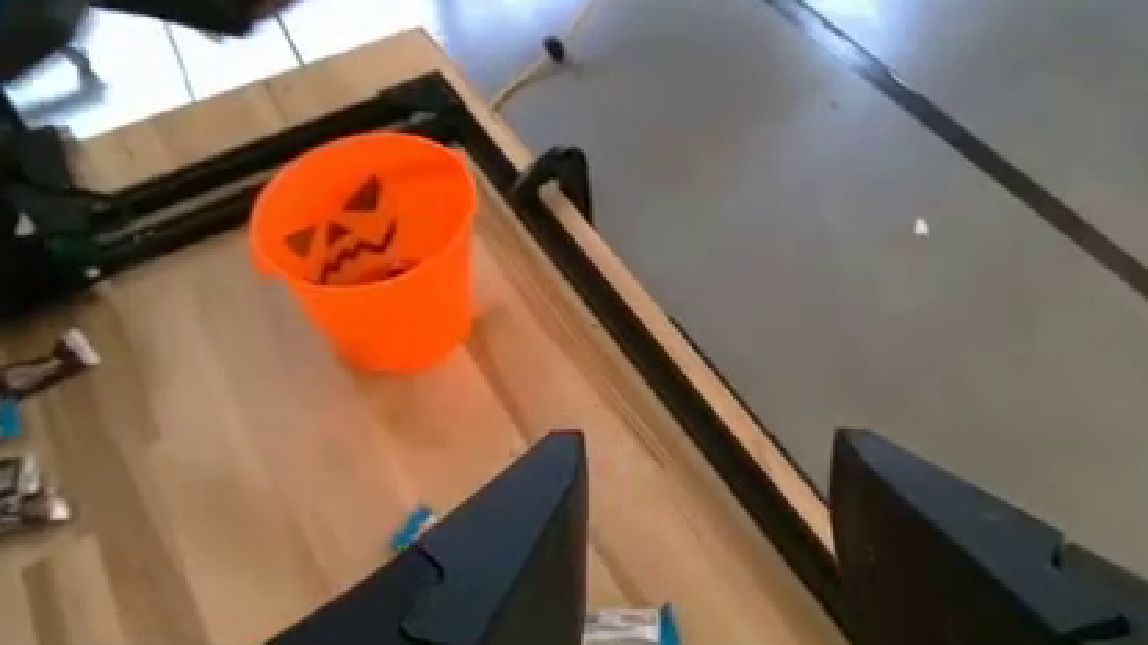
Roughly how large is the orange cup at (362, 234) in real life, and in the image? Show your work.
Physical span ≈ 16.4 cm
Endpoints: (362, 137), (362, 366)
Apparent span = 366 - 137 = 229 px
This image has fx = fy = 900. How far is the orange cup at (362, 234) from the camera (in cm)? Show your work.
Distance from the camera = focal length * physical span / apparent span = 900 * 16.4 / 229 = 64.5 cm
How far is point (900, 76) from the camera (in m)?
2.301
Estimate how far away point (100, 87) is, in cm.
223.8
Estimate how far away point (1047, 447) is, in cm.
160.9
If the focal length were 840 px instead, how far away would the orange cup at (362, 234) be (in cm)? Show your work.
Distance from the camera = focal length * physical span / apparent span = 840 * 16.4 / 229 = 60.2 cm
